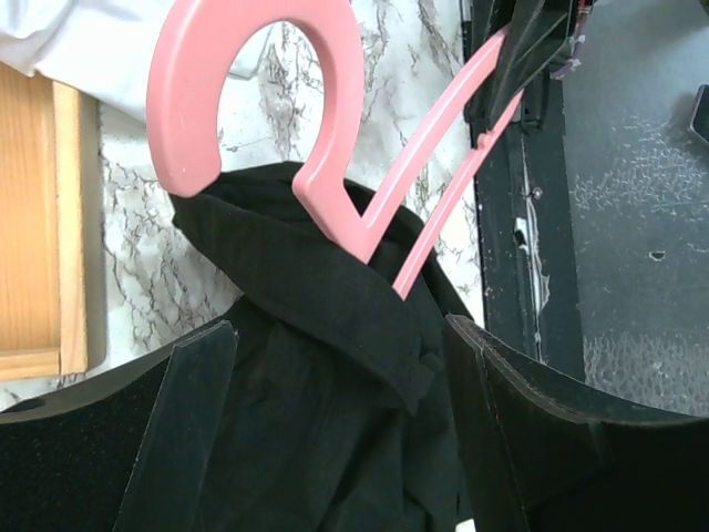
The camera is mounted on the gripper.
Input: I'm trying to figure out if the spot at pixel (301,77) or the spot at pixel (670,214) is closer to the camera. Which?
Output: The spot at pixel (301,77)
Input: Taking 170 mm as the threshold, is the spot at pixel (473,120) beyond it from the camera?
Output: Yes
Input: Is the spot at pixel (532,463) less than 50 mm out from the lens?
Output: No
